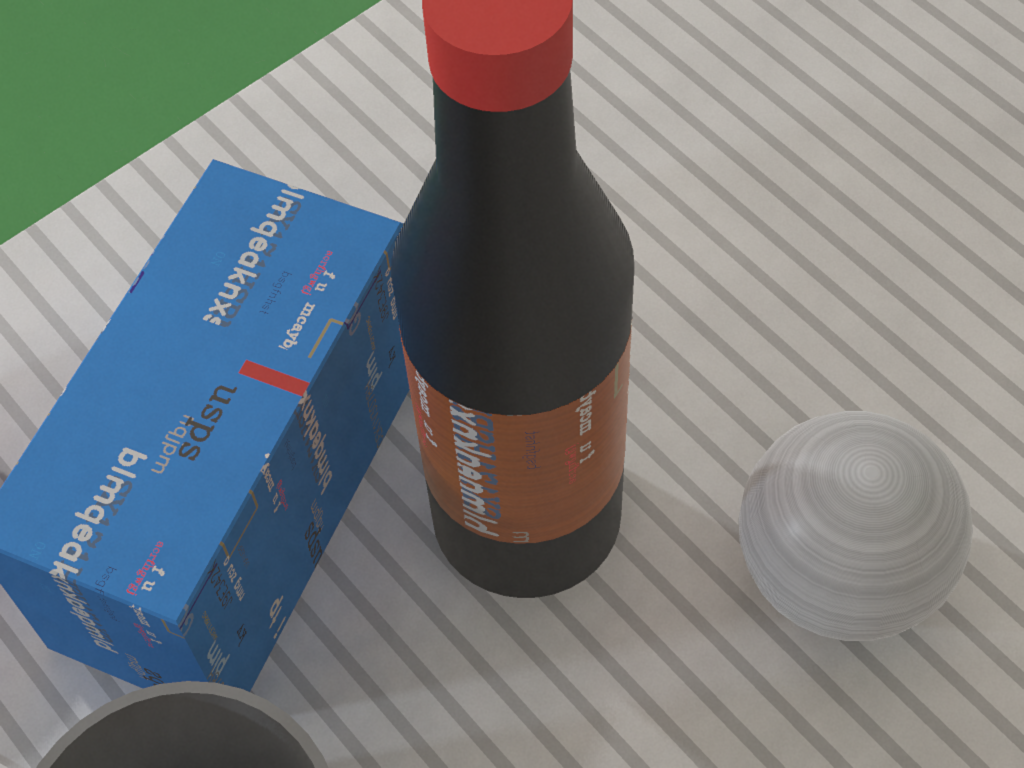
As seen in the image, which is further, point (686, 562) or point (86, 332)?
point (86, 332)

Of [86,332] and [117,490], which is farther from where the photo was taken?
[86,332]

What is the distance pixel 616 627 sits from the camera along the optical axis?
1.675 ft

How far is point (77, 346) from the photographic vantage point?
0.568 metres

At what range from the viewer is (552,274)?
0.382 metres

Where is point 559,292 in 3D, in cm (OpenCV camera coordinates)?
(1.1, -2.1, 38.6)

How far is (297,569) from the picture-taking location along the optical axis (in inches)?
19.95

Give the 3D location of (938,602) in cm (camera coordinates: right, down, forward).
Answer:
(12.0, 6.1, 47.2)

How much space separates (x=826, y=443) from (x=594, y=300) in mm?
108

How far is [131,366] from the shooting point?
46.9cm

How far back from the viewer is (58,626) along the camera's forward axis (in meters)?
0.483

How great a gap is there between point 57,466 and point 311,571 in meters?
0.097

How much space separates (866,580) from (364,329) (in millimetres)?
160

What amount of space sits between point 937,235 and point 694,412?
111mm

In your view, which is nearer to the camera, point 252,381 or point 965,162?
point 252,381

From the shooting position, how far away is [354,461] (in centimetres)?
52.4

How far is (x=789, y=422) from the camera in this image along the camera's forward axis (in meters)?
0.544
